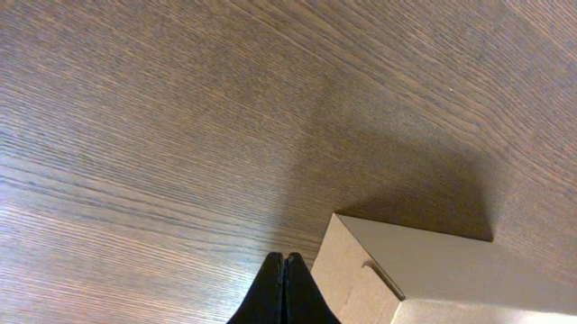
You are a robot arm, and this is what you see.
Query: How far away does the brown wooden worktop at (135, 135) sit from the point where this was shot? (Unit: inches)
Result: 7.8 inches
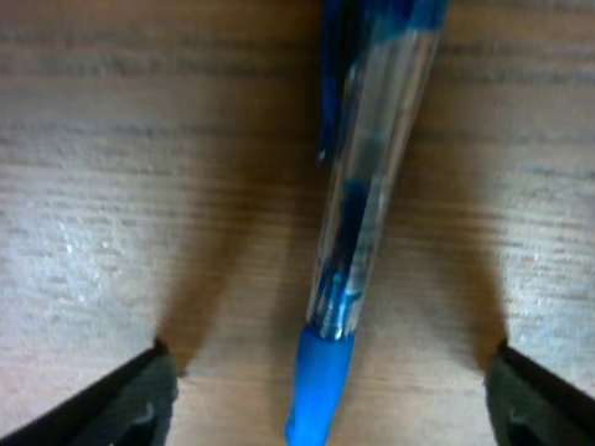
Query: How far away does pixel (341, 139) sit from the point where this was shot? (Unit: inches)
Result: 2.5 inches
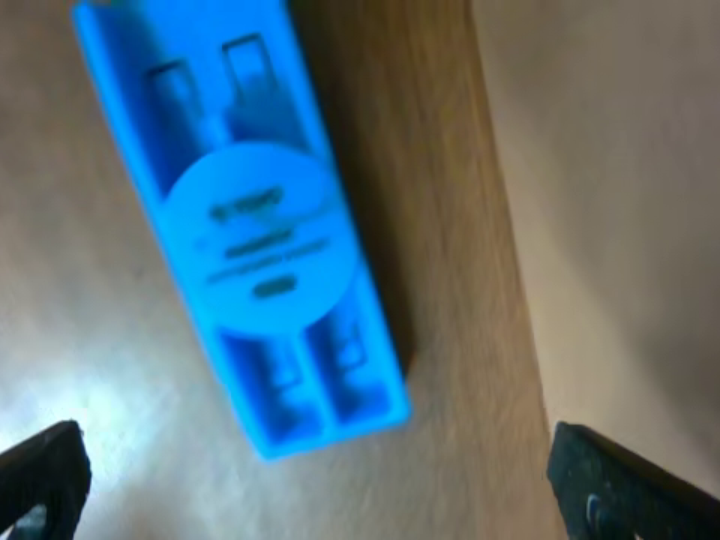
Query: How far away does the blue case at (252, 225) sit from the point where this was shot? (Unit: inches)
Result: 5.1 inches
